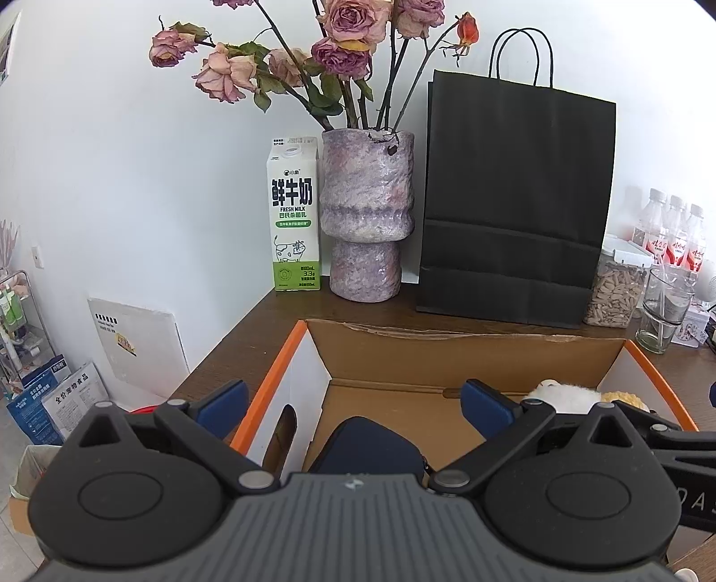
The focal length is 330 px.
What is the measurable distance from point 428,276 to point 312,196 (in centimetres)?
19.5

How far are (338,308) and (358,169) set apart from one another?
19.0 centimetres

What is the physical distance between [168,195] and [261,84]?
0.401 meters

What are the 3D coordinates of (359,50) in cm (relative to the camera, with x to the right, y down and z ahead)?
(0.4, -24.3, 26.0)

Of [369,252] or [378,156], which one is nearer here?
[378,156]

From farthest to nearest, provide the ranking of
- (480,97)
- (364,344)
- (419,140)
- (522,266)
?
(419,140)
(522,266)
(480,97)
(364,344)

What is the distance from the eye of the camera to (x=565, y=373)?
27.8 cm

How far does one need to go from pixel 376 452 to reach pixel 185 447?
0.509 feet

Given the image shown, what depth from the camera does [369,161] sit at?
0.383 metres

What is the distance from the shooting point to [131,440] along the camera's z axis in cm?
6.5

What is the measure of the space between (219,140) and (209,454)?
2.000 ft

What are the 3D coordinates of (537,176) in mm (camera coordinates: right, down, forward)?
(228, -153, 353)

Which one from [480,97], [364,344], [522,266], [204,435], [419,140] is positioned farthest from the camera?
[419,140]

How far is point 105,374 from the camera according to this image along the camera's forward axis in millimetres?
984

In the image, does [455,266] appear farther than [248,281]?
No

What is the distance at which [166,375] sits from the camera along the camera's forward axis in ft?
2.772

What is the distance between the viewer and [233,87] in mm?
291

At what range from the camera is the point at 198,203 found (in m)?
0.598

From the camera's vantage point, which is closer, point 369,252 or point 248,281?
point 369,252

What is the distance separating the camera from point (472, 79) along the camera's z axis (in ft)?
1.091

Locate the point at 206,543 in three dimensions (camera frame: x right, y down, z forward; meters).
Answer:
(-0.024, 0.039, 0.039)

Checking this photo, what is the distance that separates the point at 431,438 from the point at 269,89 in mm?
408

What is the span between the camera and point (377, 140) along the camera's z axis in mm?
369
